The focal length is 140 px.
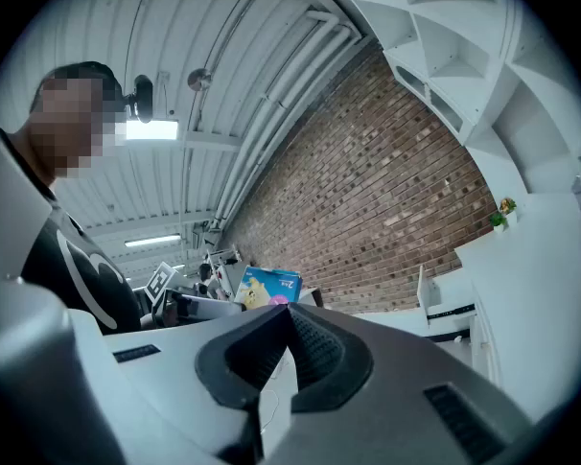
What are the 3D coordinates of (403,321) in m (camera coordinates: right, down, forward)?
(0.863, 0.680, 0.848)

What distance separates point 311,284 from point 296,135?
1793 mm

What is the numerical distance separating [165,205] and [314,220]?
116.21 inches

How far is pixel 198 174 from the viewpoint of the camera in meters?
2.135

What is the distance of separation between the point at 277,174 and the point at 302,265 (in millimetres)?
1242

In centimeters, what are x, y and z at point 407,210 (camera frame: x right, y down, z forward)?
(84.6, -15.8, 88.2)

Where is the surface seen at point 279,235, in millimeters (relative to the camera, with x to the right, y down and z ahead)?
(-156, 41, 2048)

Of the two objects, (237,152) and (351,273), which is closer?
(351,273)

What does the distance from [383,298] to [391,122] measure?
1.433 metres

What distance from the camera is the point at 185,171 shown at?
1.891 meters

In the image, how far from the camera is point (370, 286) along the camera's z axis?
1168 millimetres

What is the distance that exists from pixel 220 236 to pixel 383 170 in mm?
4112

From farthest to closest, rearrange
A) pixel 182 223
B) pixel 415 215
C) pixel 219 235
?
pixel 219 235 → pixel 182 223 → pixel 415 215

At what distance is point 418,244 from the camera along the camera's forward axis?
33.53 inches

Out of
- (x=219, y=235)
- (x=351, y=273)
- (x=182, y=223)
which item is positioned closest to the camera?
(x=351, y=273)

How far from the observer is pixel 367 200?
1098 mm

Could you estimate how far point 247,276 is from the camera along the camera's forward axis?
0.210m

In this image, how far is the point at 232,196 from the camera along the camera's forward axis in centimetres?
239.9

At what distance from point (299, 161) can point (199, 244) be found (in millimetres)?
3785

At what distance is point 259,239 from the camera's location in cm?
249.3

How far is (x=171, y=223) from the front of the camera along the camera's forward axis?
2675 millimetres

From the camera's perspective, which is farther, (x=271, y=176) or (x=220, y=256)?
(x=220, y=256)

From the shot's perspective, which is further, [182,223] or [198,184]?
[182,223]
